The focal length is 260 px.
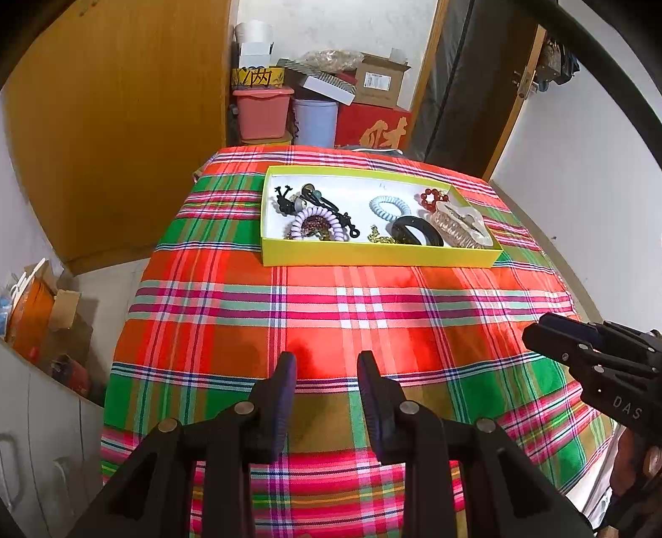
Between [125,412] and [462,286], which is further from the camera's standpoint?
[462,286]

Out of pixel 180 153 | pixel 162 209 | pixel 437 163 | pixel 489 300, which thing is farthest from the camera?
pixel 437 163

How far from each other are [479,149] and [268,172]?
200.0 centimetres

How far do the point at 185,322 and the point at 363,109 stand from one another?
115.6 centimetres

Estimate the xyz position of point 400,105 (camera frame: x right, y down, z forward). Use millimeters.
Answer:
(372, -890, 1163)

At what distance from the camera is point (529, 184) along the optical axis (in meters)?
1.44

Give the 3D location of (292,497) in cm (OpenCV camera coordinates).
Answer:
(-2.3, 13.8, 11.0)

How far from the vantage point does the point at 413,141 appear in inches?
66.57

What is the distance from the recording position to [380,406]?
7.8 centimetres

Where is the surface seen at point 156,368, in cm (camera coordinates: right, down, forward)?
(-13.2, 7.2, 15.2)

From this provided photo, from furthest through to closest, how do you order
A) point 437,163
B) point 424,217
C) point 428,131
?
1. point 437,163
2. point 428,131
3. point 424,217

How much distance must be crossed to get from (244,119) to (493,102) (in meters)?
1.79

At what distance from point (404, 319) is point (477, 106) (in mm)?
2117

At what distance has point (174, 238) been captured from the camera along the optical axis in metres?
0.24

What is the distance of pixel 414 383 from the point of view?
177mm

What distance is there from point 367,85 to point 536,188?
141.8 centimetres

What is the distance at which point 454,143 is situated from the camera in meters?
1.73

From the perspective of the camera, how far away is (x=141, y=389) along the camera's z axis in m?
0.14

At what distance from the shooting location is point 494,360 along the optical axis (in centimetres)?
19.8

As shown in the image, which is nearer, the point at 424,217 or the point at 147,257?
the point at 424,217

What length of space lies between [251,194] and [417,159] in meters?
1.84

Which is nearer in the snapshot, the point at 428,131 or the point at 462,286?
the point at 462,286

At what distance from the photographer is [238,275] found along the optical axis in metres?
0.22
